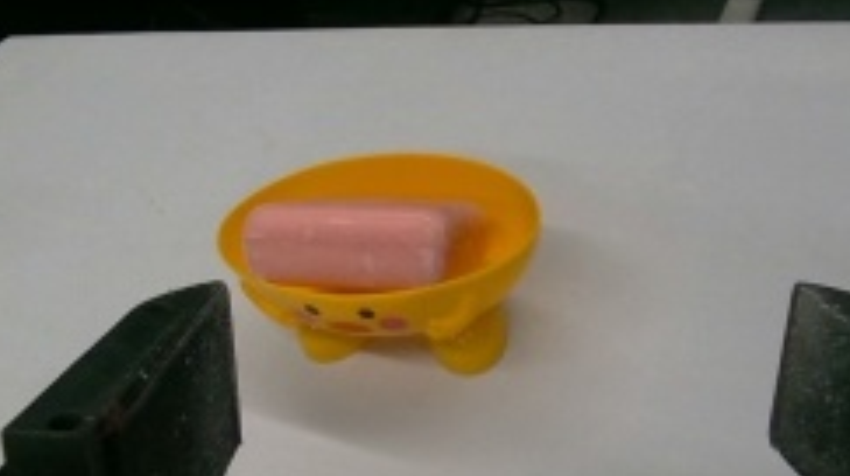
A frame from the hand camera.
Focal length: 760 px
[request] Give the depth of the pink soap bar relative to the camera.
[reply] 25.0 cm
[request] I'm wondering how far the yellow dish located at x=445, y=313 is from the pink soap bar located at x=355, y=246.
[reply] 3.7 cm
[request] Does the pink soap bar fit in 4 cm of space side to side? (yes/no)
[reply] Yes
